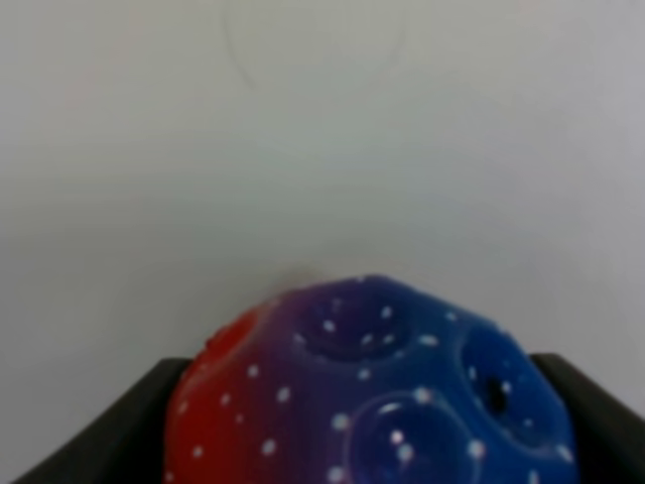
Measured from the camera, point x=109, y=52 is 13.5 centimeters away.
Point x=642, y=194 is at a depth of 12.7 centimeters.
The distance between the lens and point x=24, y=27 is 13.6 centimeters.
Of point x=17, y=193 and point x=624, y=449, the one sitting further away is point x=17, y=193.
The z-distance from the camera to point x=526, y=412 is 9.1 centimeters.
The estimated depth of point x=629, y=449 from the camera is 8.5 centimeters.
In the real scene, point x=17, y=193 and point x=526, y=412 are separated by 11.3 centimeters, point to point.
